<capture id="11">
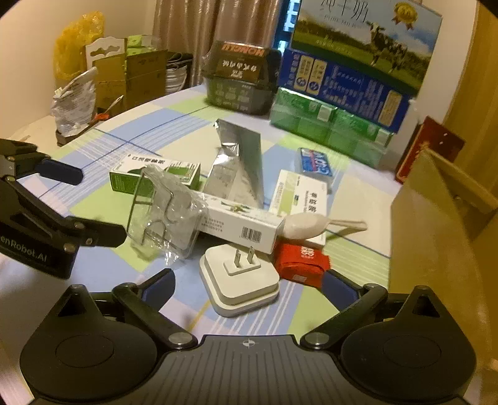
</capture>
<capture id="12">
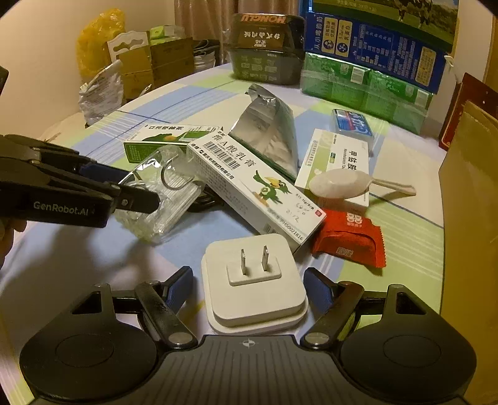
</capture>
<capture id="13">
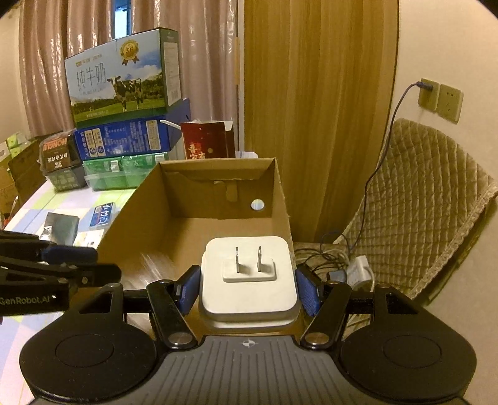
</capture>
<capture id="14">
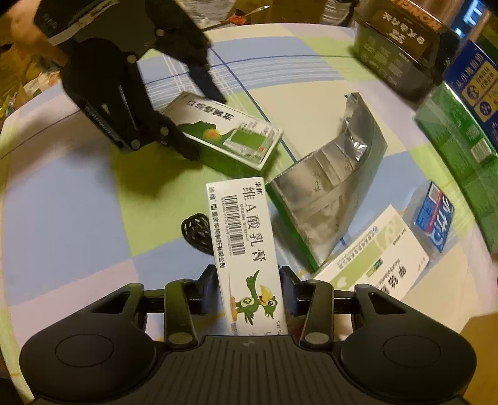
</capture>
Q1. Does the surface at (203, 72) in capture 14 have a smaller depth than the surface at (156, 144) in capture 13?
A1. yep

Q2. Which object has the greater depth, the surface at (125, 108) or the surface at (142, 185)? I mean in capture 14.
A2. surface at (142, 185)

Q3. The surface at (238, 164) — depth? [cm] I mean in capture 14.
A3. 19.1

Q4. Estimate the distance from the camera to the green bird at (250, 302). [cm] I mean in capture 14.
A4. 12.2

